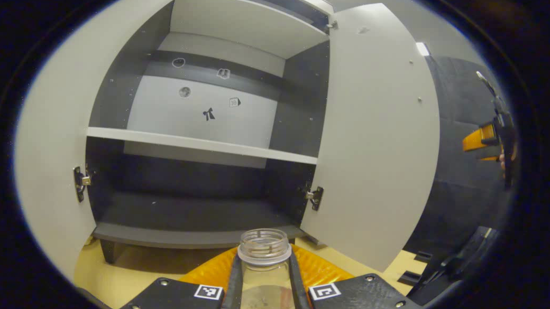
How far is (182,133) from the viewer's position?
0.866 ft

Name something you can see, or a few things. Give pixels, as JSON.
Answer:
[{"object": "open cabinet", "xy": [197, 148]}, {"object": "clear bottle", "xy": [266, 285]}, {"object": "wooden table", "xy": [134, 280]}]

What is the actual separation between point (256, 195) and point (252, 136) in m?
0.143

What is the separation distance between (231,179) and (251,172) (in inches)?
1.78

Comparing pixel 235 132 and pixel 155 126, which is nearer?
pixel 155 126

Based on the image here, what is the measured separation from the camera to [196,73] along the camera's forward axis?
256 millimetres

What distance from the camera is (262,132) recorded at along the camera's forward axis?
344 millimetres

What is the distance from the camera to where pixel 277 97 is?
34.6 cm

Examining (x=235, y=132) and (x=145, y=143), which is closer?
(x=145, y=143)

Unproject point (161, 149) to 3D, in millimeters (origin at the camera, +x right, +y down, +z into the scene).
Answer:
(-193, -12, 243)

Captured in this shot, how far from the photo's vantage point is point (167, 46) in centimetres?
20.4

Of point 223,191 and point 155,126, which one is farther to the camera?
point 223,191

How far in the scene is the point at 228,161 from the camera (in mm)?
311

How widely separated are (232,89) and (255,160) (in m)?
0.167

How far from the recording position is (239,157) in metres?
0.321

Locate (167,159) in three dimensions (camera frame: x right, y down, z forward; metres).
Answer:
(-0.187, 0.008, 0.252)

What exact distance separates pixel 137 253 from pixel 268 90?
466 millimetres

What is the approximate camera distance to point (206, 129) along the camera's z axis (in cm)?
28.6
